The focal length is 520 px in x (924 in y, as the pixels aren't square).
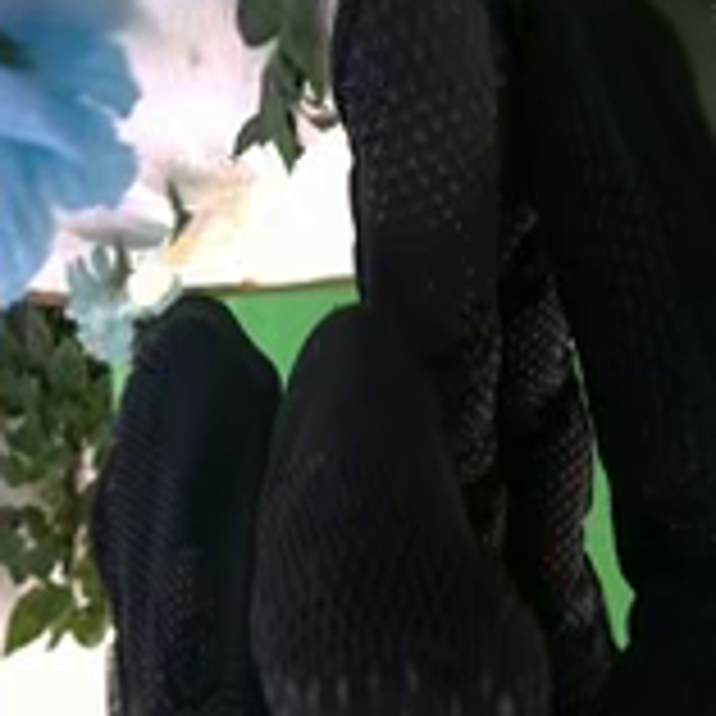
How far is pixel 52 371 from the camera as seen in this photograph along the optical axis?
2.652m

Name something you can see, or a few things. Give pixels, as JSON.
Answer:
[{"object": "light blue flower", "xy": [20, 134]}]

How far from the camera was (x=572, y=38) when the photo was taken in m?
0.068

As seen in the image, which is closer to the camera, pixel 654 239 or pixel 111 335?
pixel 654 239

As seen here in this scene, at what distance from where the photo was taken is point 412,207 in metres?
0.068

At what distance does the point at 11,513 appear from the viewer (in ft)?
8.702

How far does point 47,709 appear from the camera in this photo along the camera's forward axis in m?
2.821

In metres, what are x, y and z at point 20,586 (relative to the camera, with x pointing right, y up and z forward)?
(-1.692, -0.647, 2.685)

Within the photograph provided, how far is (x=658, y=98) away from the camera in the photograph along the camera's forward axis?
2.50 inches

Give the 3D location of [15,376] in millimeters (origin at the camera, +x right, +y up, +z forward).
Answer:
(-1673, -52, 2631)

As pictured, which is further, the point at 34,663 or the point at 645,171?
the point at 34,663

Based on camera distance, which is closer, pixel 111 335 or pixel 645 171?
pixel 645 171

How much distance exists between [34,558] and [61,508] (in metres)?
0.183

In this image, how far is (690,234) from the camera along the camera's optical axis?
0.196 ft

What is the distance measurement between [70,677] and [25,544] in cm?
56.4

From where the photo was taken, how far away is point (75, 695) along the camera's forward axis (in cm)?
296.5

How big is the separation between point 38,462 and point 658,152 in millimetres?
3110

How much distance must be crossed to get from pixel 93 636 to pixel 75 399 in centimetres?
73.7
